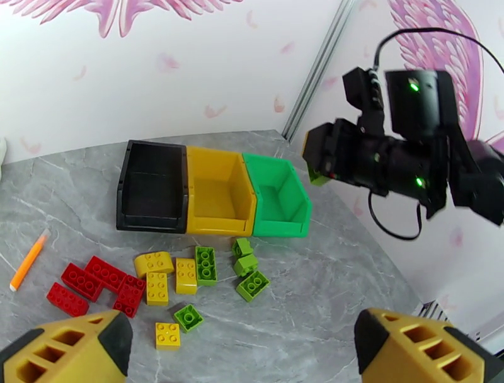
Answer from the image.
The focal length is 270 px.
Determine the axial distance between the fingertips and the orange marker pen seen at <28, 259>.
Around 16.8 centimeters.
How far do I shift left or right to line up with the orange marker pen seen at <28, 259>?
Left: 35.1 centimeters.
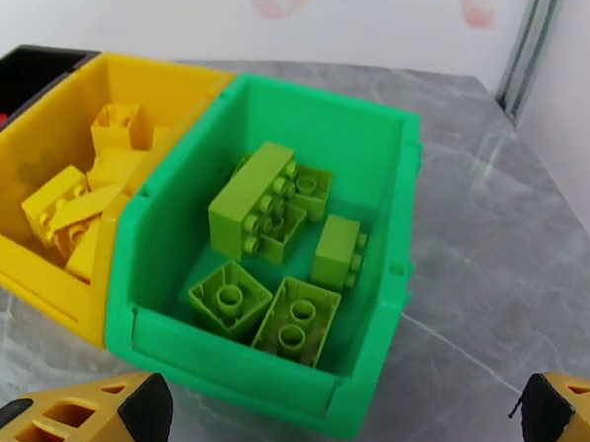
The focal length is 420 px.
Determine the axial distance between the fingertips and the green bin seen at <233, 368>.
Around 4.9 centimeters.
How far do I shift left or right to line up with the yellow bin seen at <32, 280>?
Left: 16.1 centimeters.
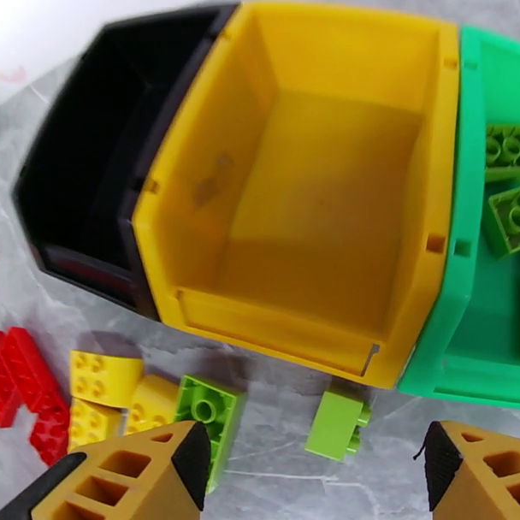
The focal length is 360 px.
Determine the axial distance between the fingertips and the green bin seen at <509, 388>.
Around 4.0 centimeters.
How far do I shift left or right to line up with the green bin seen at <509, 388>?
Right: 8.8 centimeters.
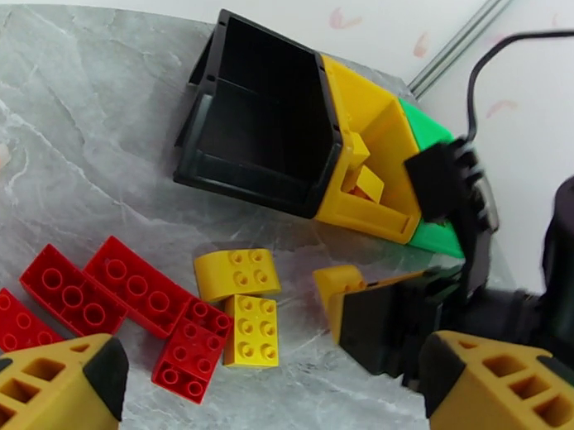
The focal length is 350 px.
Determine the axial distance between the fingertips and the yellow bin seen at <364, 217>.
Around 20.1 centimeters.
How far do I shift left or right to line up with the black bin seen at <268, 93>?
Left: 0.8 centimeters.
